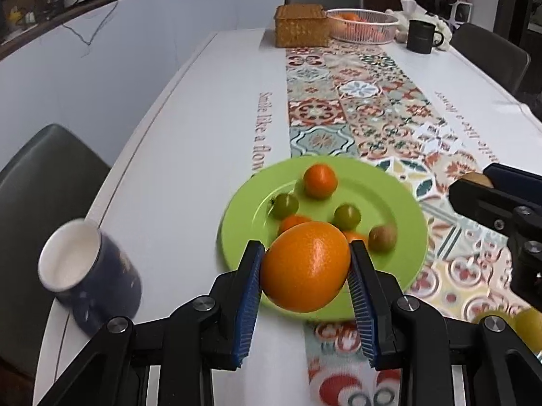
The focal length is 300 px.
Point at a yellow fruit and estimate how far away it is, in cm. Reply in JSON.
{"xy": [530, 325], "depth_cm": 17.7}
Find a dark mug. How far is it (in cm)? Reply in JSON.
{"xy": [88, 272], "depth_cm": 17.9}
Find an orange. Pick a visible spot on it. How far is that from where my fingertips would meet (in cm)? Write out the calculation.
Where the fingertips would meet: at (304, 250), depth ≈ 13.1 cm
Orange: at (304, 268), depth ≈ 9.0 cm
Forward = object depth − fingertip depth = 9.0 − 13.1 = -4.1 cm
Right of the fingertips ≈ 0.0 cm
Down from the fingertips ≈ -0.5 cm
Straight-line distance = √(forward² + right² + down²) = √((-4.1)² + 0.0² + (-0.5)²) = 4.1 cm
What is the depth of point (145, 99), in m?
1.349
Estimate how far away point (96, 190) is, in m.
0.399
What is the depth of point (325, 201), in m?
0.348
